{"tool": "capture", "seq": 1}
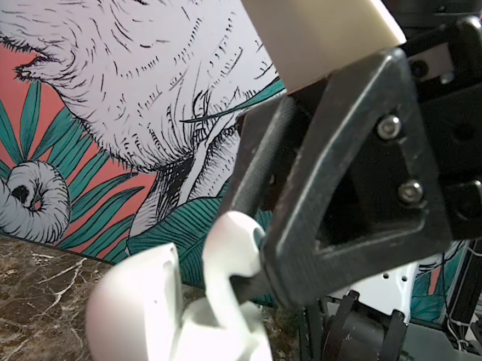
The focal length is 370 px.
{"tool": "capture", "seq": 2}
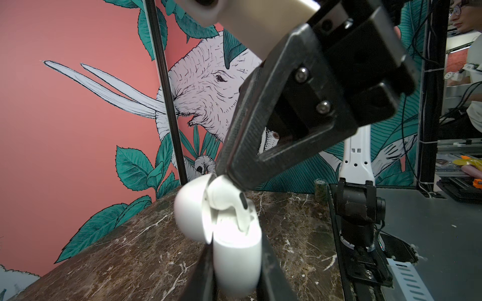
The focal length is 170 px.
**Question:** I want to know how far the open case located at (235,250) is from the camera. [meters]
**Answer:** 0.062

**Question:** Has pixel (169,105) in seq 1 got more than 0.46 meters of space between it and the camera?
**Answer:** Yes.

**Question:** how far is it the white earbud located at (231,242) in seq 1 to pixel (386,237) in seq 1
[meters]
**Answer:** 0.048

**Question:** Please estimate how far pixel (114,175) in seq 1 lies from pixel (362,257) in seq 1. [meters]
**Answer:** 0.719

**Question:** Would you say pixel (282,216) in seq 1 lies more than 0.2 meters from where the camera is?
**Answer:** No.

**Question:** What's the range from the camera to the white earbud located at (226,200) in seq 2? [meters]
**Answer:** 0.077

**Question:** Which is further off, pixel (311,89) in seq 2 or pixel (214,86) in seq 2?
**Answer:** pixel (214,86) in seq 2

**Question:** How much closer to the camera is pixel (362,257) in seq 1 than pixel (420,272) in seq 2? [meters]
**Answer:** 0.221

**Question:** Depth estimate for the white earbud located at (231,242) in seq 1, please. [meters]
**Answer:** 0.092

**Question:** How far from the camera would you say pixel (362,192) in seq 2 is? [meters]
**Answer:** 0.349

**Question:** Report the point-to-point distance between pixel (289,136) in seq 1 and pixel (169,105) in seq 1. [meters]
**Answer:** 0.608

